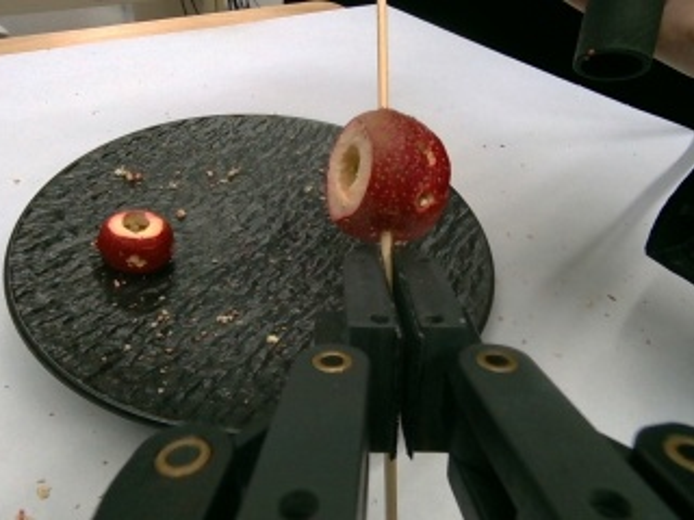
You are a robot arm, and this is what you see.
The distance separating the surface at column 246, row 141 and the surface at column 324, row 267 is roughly 10.5cm.
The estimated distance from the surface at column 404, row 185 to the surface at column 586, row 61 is 11.8cm.
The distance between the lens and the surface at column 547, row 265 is 25.7cm.
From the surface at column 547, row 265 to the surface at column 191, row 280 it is 18.4cm.
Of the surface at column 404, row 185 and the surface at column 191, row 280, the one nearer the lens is the surface at column 404, row 185.
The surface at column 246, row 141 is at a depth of 27.7cm.
